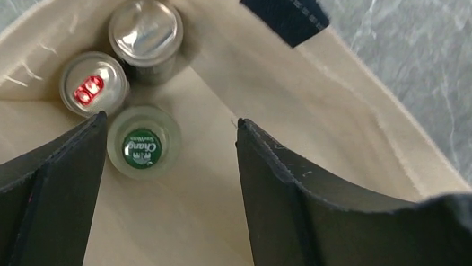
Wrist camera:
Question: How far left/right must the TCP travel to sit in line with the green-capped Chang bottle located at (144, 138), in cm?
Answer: Estimate: 2.3 cm left.

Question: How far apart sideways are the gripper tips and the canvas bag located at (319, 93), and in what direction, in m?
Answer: From here, 0.091 m right.

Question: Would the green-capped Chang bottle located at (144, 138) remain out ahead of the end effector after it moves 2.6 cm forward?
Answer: yes

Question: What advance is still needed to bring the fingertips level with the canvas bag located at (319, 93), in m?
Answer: 0.058 m or so.

